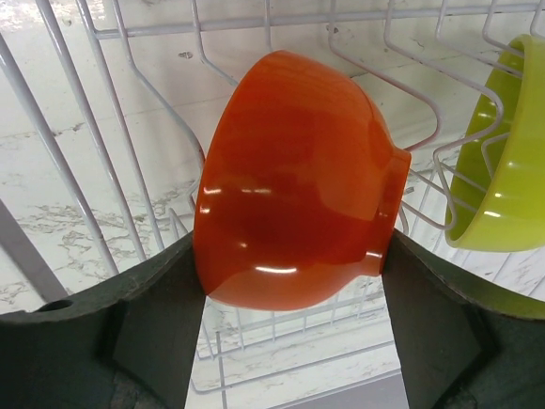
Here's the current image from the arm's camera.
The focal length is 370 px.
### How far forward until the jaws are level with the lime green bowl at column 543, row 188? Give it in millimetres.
18

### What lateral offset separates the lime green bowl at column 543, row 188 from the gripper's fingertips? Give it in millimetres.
right 106

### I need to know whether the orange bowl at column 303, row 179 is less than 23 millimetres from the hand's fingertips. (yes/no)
no

